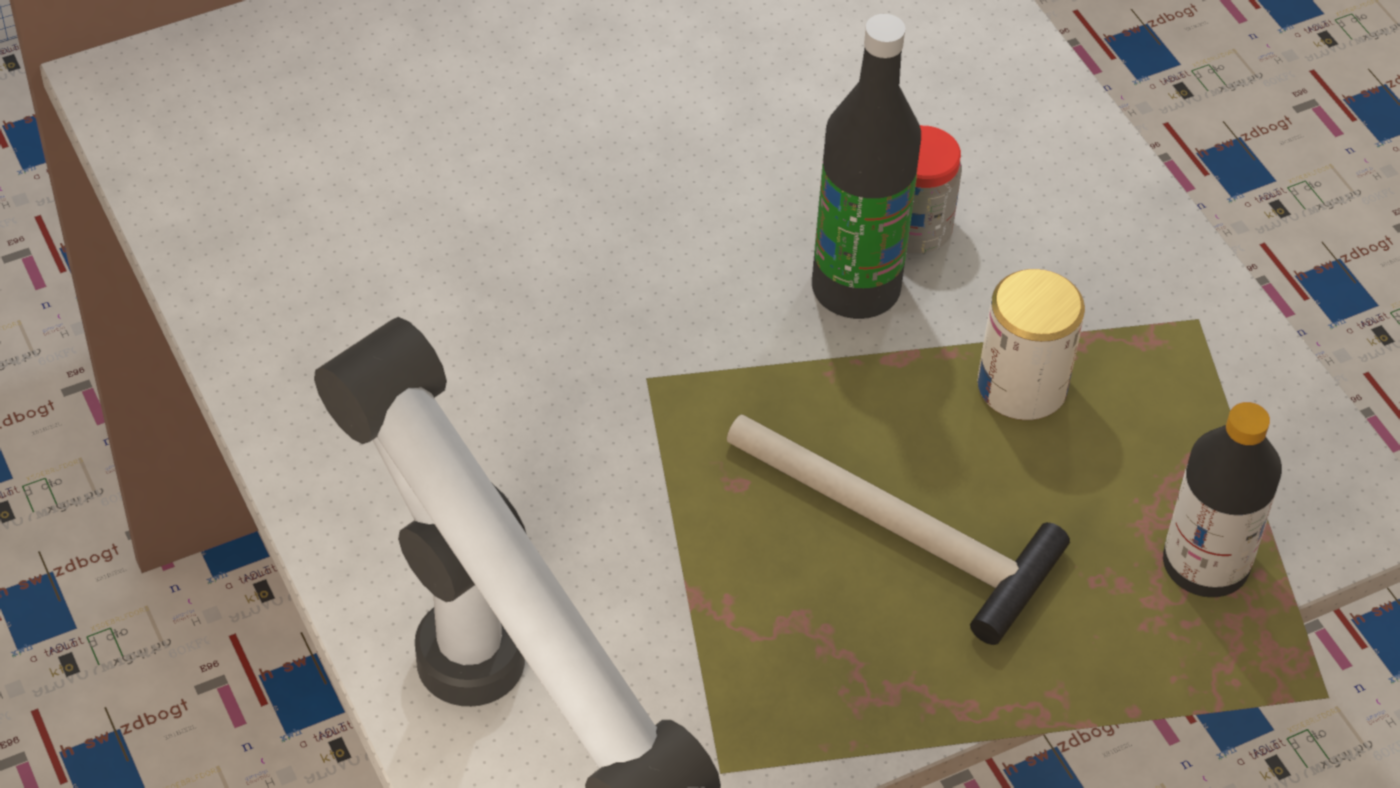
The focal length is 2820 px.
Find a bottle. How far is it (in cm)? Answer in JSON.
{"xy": [867, 184], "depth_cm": 222.0}
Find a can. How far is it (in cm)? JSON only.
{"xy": [1030, 344], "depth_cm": 220.9}
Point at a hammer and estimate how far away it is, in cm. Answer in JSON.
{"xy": [918, 527], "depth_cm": 219.3}
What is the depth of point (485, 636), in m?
2.069
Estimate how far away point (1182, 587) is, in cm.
219.2
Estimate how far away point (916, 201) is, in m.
2.339
